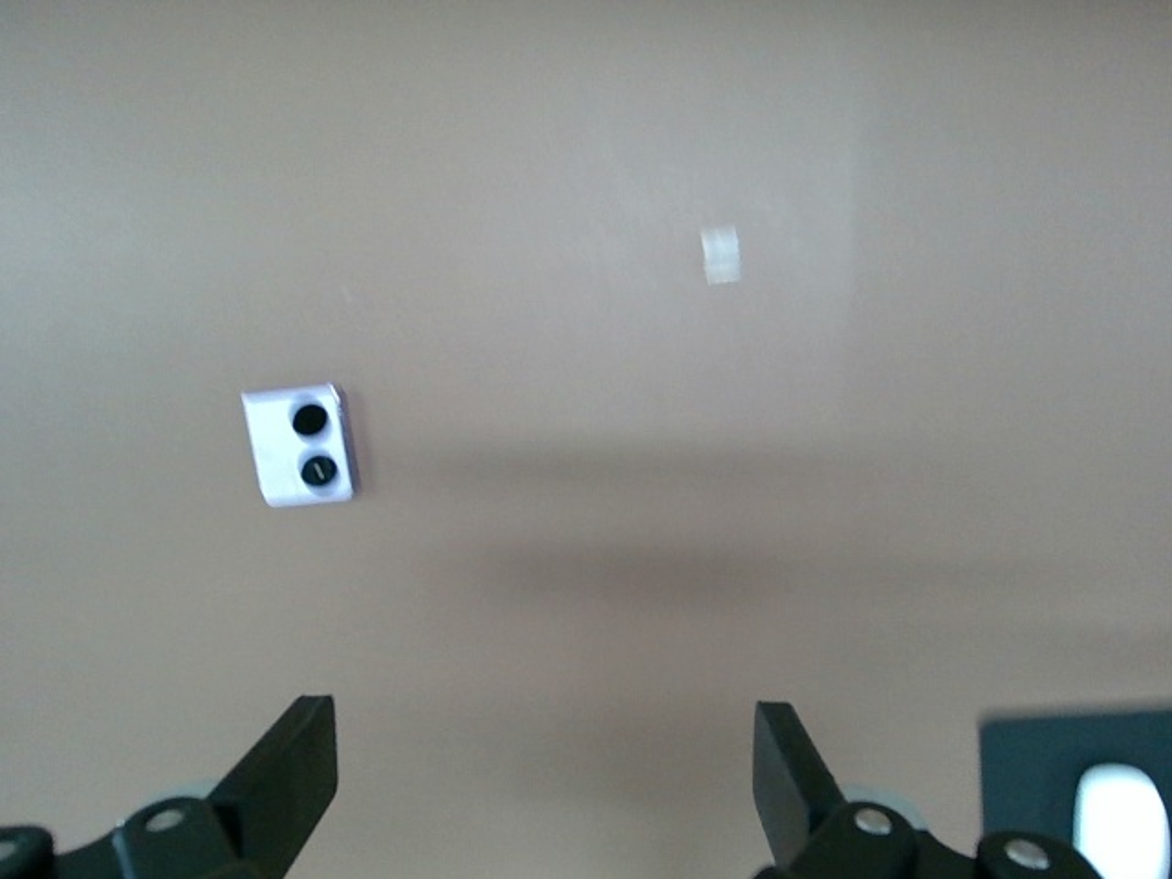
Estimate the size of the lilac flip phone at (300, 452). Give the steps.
Actual size ~ 8.9 cm
Endpoints: (292, 389), (308, 503)
Size in the image = sqrt((308 - 292)**2 + (503 - 389)**2) = 115 px
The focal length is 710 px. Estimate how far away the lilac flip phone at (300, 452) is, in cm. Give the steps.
Distance = focal length * actual size / size in the image = 710 * 8.9 / 115 = 54.9 cm
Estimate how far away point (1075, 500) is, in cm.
51.2
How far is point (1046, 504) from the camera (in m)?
0.514
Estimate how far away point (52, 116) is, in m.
0.528
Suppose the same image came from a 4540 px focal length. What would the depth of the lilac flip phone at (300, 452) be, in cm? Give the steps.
Distance = focal length * actual size / size in the image = 4540 * 8.9 / 115 = 351.4 cm
